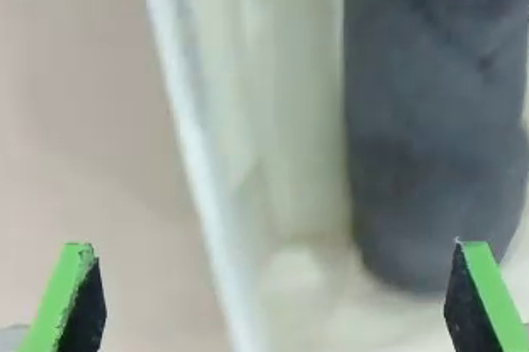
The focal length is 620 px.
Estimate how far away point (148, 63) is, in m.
0.280
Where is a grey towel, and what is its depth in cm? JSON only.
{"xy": [444, 33], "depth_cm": 20.9}
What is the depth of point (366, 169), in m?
0.245
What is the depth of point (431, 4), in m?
0.206
